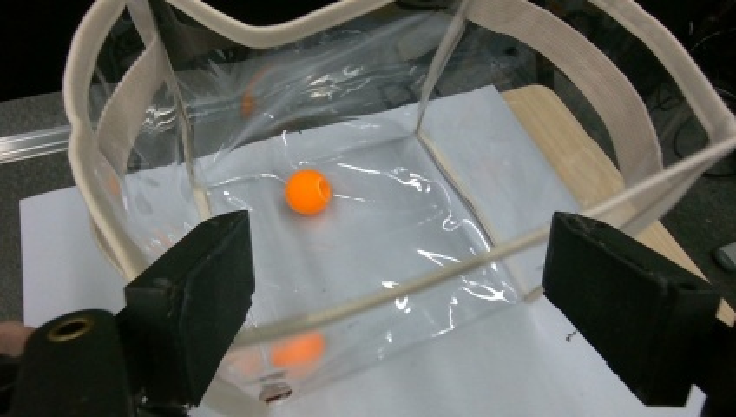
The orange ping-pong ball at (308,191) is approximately 4.1 cm in width.
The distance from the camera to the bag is 43.5 cm.
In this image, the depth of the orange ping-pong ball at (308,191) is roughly 34.1 cm.
